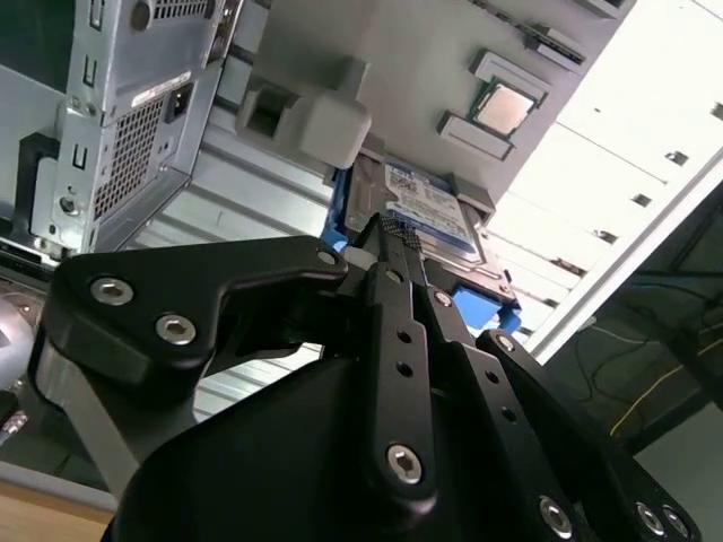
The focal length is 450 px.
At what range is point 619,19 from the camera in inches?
11.50

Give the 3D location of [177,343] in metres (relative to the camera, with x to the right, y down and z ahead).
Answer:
(-0.028, 0.012, 0.069)

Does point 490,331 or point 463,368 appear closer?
point 463,368

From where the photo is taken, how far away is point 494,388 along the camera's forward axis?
0.09 m

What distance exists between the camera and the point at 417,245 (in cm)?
15.5

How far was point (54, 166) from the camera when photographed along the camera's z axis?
196 millimetres

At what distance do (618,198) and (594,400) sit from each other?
1540 millimetres

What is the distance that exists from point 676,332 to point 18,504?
7.420ft

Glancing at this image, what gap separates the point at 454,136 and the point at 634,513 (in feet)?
0.97

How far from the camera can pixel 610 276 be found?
413 mm

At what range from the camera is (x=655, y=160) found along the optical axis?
1.163 feet

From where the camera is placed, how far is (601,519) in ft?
0.27

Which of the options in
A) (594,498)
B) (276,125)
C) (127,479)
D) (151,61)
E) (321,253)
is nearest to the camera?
(127,479)

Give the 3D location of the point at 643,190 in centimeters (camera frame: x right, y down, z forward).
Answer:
(23.5, -6.5, 36.8)

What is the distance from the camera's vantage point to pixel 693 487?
1.52 metres

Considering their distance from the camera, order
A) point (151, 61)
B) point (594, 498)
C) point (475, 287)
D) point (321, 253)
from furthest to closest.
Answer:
point (475, 287)
point (151, 61)
point (321, 253)
point (594, 498)

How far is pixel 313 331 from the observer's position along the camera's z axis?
11.2cm

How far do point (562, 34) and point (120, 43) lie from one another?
25.5cm

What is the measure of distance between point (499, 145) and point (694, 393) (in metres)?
1.78

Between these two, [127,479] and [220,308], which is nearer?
[127,479]

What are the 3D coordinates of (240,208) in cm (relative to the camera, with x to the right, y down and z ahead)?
(-10.4, -5.3, 39.1)

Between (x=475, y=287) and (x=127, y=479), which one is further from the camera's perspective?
(x=475, y=287)

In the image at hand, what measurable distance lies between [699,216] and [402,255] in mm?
1435
